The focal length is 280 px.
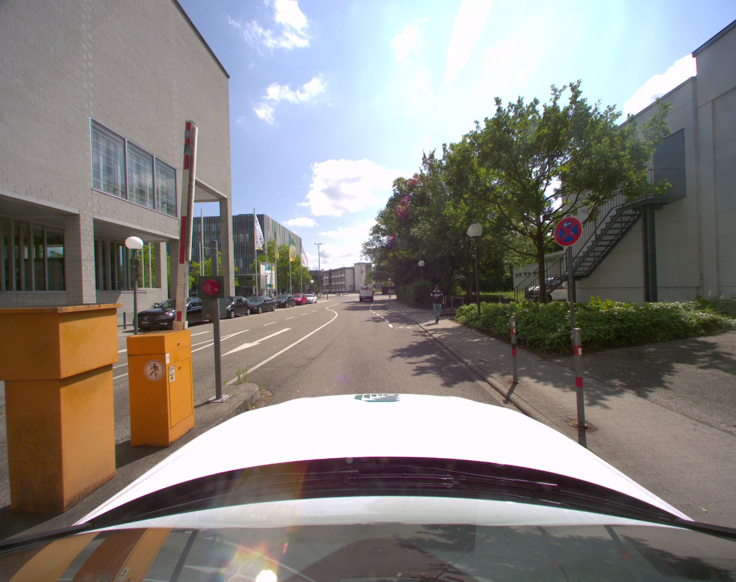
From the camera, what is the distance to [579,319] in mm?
6429

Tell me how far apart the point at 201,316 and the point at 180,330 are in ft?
2.41

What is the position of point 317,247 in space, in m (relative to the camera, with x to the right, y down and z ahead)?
(-14.96, -11.21, 74.25)

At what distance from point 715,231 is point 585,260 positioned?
513 centimetres

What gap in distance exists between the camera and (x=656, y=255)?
10.3 m

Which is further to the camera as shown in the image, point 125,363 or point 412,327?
point 412,327

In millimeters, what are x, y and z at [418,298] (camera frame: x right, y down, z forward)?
(3728, 765, 22798)

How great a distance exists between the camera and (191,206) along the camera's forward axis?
9.79 ft

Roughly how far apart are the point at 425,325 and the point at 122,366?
9416mm

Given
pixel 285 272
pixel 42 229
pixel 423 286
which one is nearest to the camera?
pixel 42 229

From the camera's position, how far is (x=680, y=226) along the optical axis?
9413mm

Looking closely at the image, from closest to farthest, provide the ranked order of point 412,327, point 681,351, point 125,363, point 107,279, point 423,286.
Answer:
point 681,351 < point 125,363 < point 412,327 < point 107,279 < point 423,286

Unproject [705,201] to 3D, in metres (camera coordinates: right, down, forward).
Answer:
(10.61, -2.77, 8.79)

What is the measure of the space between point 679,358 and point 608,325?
1333 millimetres

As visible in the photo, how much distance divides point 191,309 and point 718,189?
14153mm

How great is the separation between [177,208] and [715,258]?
13965 mm

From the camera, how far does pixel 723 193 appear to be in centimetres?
837

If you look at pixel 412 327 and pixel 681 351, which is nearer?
pixel 681 351

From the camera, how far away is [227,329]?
12.6 m

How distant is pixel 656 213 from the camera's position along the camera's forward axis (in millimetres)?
10224

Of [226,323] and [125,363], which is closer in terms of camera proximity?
[125,363]

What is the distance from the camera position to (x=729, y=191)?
8225mm

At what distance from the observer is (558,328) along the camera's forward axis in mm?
6101
